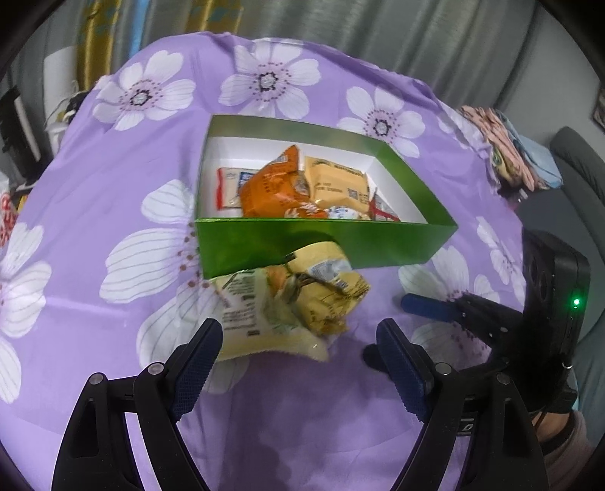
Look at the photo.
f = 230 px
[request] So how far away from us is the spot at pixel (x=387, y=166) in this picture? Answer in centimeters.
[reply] It's roughly 33.3 centimeters from the lens.
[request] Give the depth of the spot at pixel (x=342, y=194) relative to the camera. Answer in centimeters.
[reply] I'd estimate 23.4 centimeters.
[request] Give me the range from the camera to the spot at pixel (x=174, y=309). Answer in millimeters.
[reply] Somewhere near 159 millimeters.
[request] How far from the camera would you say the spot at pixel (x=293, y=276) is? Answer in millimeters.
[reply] About 166 millimeters from the camera.
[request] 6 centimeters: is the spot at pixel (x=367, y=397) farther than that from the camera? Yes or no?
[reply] yes
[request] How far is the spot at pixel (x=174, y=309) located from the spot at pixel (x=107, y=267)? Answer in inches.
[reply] roughly 3.2 inches
